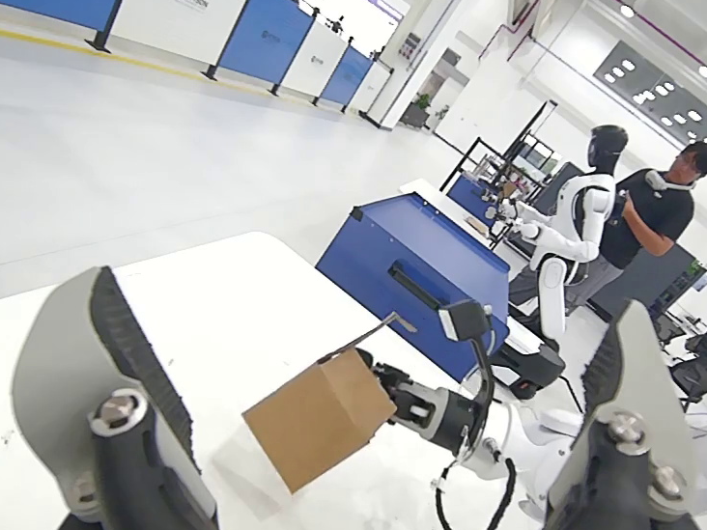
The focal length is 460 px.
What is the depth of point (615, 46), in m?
6.39
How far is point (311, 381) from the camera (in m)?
0.42
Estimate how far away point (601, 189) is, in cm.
233.8
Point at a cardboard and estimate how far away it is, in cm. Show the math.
Position in the image: (334, 405)
Edge pixels: (294, 378), (348, 456)
Span in pixels = sqrt((348 - 294)^2 + (456 - 378)^2) = 95 px
True span: about 8.5 cm
Depth = focal length * true span / span in pixels = 460 * 8.5 / 95 = 41.2 cm
